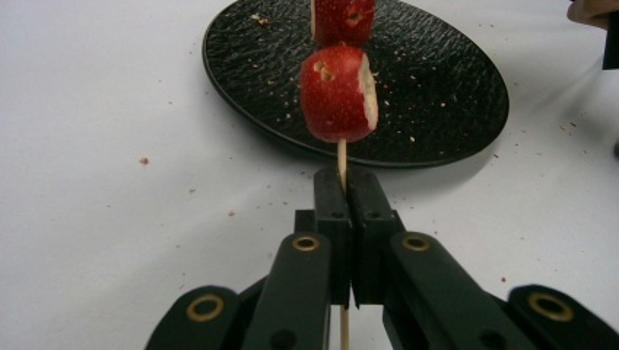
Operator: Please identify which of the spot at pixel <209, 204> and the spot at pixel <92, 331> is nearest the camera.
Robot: The spot at pixel <92, 331>, it seems.
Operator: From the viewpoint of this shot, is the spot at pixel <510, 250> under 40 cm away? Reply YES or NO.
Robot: YES.
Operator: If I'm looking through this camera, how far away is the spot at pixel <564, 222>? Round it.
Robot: The spot at pixel <564, 222> sits about 18 cm away.
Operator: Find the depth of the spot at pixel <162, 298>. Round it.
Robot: It's roughly 13 cm from the lens.
